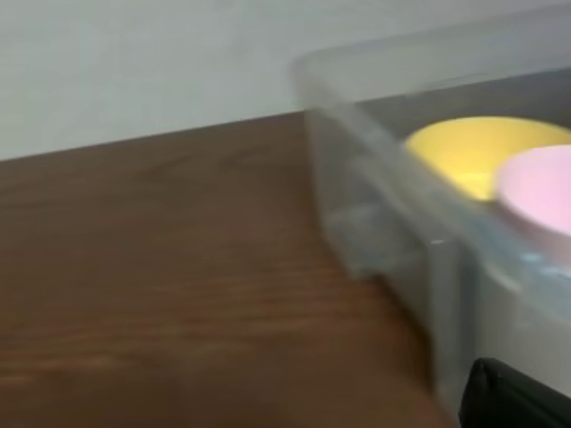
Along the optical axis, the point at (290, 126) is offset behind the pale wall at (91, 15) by 82 millimetres.
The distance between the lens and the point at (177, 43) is 547 millimetres.
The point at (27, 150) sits 576 millimetres from the camera.
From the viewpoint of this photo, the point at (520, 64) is 418 millimetres away.
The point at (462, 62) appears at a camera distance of 400 millimetres.
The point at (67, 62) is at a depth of 532 millimetres.
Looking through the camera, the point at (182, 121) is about 597 millimetres away.
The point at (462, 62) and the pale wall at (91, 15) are 361 millimetres apart.
